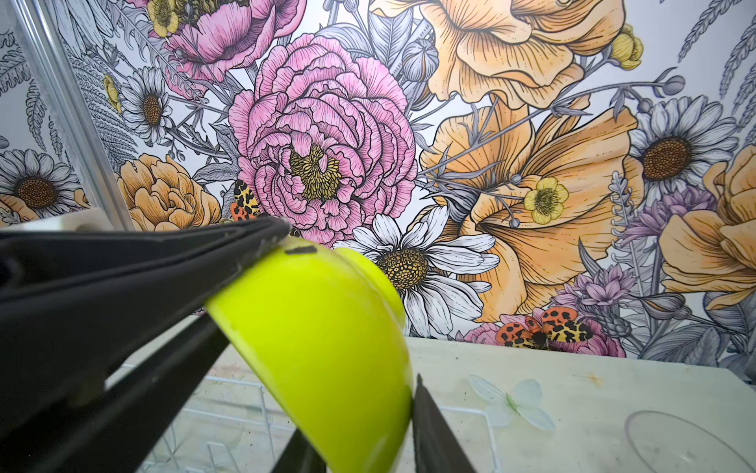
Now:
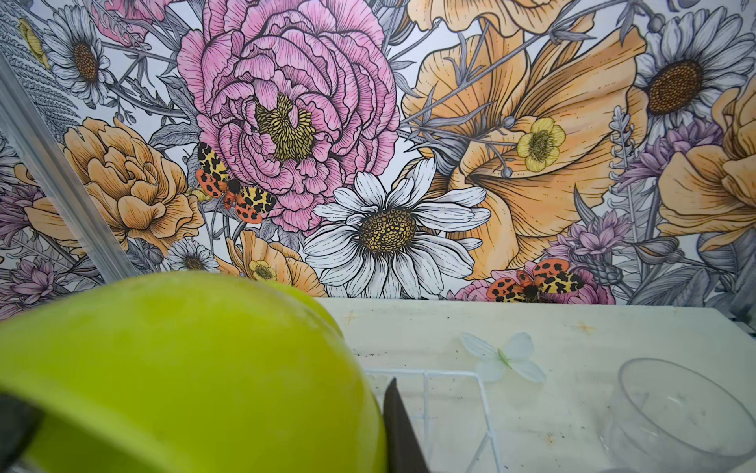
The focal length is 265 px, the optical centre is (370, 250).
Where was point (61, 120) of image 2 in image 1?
[121, 155]
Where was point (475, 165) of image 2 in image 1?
[485, 214]
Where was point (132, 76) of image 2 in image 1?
[189, 122]
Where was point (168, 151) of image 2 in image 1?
[208, 186]
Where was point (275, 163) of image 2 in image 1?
[302, 202]
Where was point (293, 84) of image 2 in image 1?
[325, 137]
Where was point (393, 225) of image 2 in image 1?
[406, 264]
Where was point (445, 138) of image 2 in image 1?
[458, 189]
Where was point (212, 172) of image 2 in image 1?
[244, 206]
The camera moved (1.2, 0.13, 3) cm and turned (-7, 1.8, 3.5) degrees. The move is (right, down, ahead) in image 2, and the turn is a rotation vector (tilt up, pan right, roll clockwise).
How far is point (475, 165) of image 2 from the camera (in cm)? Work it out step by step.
Same point in image 1: (485, 214)
Lens distortion: small
Without the rotation = (485, 214) rotated by (7, -1.8, -3.5) degrees = (475, 174)
Disparity in y = 174 - 165 = 9 px, too small to triangulate
Depth by eye ~ 39.6 cm
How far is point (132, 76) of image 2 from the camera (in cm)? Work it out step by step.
Same point in image 1: (189, 122)
Lens distortion: small, but non-square pixels can throw off triangulation
Depth by eye ~ 42.3 cm
